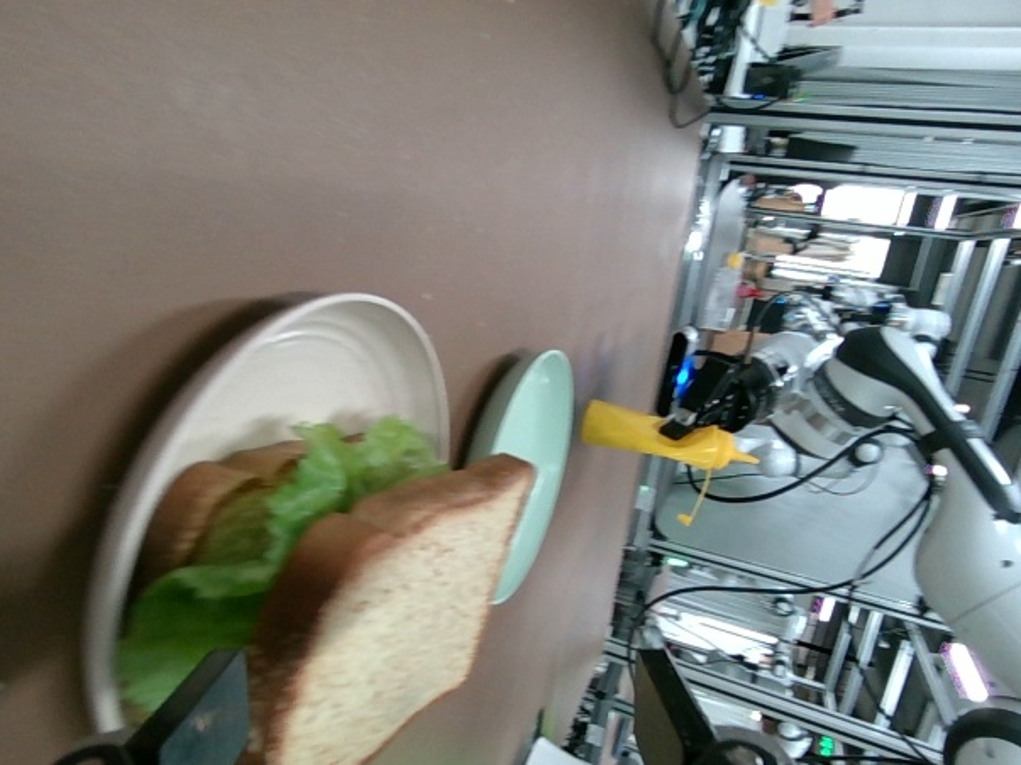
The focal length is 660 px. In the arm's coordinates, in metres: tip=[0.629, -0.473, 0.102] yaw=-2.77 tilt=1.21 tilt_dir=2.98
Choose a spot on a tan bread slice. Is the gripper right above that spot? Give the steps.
Tan bread slice: pixel (395, 628)
Spot straight below the gripper: (191, 566)
Gap right in the picture ≈ 0.030 m
Gap up in the picture ≈ -0.039 m
Picture right, in the arm's axes = (cos(yaw), sin(yaw)) = (cos(-2.77), sin(-2.77)) = (-0.932, -0.363)
Picture up, in the arm's axes = (-sin(yaw), cos(yaw)) = (0.363, -0.932)
Move = gap right * picture right + gap up * picture up = 0.030 * (-0.932, -0.363) + (-0.039) * (0.363, -0.932) = (-0.042, 0.025) m
Target = tip + move = (0.629, -0.473) + (-0.042, 0.025) = (0.587, -0.448) m
Length of the move = sqrt((-0.042)^2 + 0.025^2) = 0.049 m
Lined up (within 0.02 m)? 0.049 >= 0.02, so no
